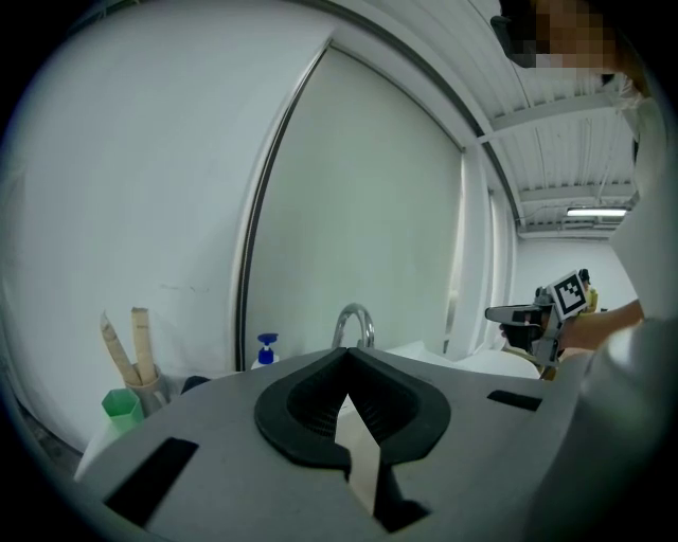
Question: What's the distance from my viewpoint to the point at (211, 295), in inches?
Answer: 11 inches

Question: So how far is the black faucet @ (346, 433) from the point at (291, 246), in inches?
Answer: not in view

